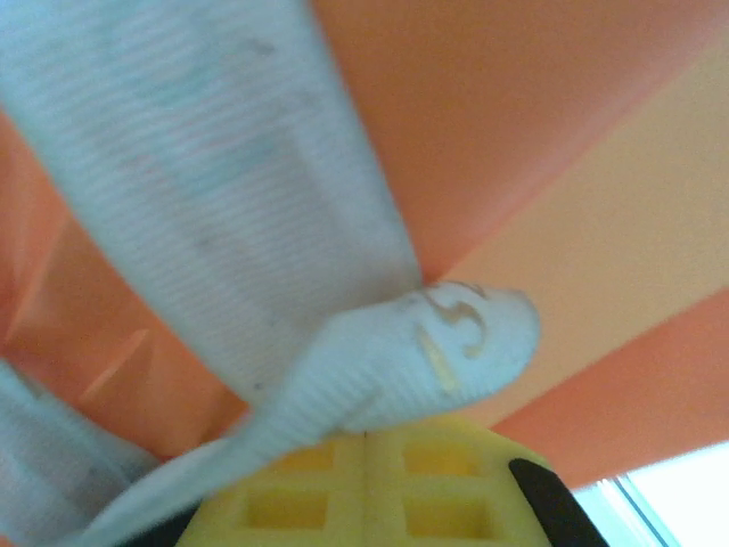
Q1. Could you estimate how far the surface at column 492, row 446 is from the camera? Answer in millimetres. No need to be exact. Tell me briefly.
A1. It's 68 millimetres away.

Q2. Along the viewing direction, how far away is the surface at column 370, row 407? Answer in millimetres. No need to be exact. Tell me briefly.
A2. I'd estimate 65 millimetres.

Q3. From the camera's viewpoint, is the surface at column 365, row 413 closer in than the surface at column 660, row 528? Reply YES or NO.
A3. YES

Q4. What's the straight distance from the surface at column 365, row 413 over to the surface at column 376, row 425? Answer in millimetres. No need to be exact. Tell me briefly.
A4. The distance is about 4 millimetres.

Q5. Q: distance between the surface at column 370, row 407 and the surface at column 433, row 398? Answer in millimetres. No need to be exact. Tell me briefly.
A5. Best guess: 9 millimetres.

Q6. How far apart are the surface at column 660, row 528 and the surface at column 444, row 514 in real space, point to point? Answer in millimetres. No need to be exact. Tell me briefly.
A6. That's roughly 734 millimetres.

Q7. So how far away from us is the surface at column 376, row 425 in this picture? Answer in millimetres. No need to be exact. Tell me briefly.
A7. Roughly 68 millimetres.

